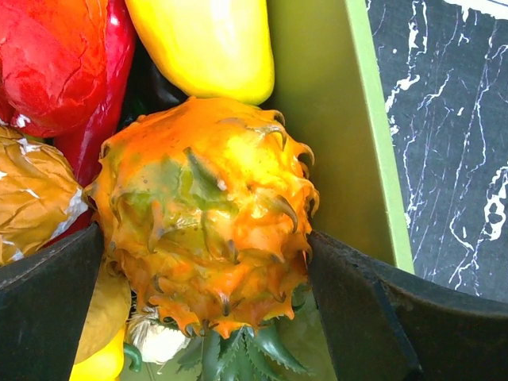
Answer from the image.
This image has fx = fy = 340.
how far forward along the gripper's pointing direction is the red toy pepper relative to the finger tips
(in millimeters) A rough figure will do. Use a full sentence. For the fingertips to be even with the red toy pepper, the arm must advance 22 mm.
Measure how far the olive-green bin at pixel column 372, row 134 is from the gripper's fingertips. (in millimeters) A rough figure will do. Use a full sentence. The gap between the jaw tips and the olive-green bin is about 78 mm.
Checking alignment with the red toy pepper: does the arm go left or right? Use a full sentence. Relative to the gripper, the red toy pepper is on the left.
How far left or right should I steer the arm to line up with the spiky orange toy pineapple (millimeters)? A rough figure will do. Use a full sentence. I need to move sideways to line up with the spiky orange toy pineapple, and the move is 2 mm to the right.
